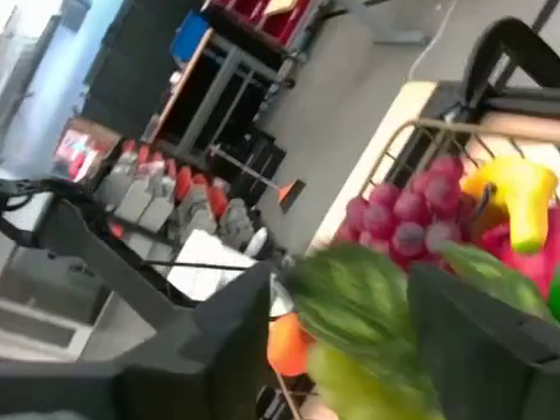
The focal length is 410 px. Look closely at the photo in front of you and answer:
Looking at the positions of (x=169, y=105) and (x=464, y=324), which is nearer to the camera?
(x=464, y=324)

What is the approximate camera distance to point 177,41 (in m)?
3.781

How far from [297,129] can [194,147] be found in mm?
1119

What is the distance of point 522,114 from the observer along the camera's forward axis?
0.369 m

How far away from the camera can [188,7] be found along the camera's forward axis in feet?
12.693

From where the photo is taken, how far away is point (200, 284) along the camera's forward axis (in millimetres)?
2150

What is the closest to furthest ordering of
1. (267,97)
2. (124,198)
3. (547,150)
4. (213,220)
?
(547,150) < (124,198) < (213,220) < (267,97)

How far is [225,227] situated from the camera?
275.8 centimetres

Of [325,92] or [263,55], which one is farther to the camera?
[263,55]

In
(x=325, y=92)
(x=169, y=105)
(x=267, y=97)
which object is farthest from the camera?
(x=267, y=97)

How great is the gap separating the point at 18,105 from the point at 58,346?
293.9 cm

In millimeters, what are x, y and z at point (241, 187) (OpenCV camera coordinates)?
(-314, -191, 3444)

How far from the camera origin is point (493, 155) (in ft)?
1.207

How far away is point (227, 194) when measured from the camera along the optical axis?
11.349ft

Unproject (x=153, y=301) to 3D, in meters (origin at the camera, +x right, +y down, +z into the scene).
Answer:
(-0.139, 0.101, 0.461)

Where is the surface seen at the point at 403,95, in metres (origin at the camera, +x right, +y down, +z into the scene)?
(0.175, -0.162, 0.572)

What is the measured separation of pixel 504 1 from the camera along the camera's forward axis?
1.810 metres

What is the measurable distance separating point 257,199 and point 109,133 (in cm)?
131.7

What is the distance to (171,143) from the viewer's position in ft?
13.117

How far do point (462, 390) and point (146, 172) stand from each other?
8.862 ft

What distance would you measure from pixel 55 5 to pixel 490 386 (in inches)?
198.29

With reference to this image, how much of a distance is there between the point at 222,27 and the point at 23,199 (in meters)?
3.762

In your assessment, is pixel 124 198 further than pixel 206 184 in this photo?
No
